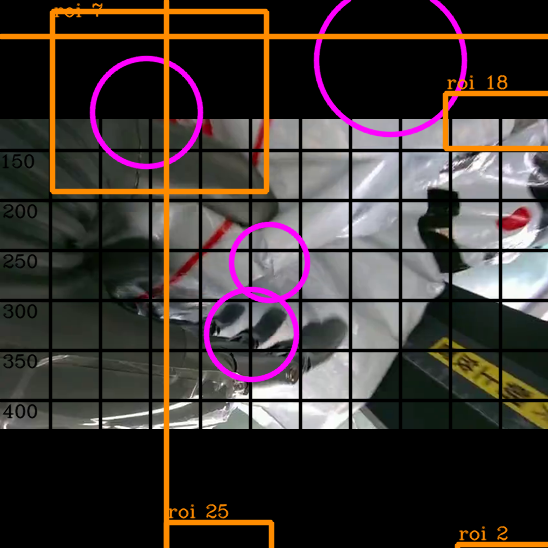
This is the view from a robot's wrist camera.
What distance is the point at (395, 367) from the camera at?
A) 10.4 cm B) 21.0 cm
B
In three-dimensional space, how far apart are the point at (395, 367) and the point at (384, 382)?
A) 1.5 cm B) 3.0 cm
A
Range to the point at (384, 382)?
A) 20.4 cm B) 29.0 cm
A
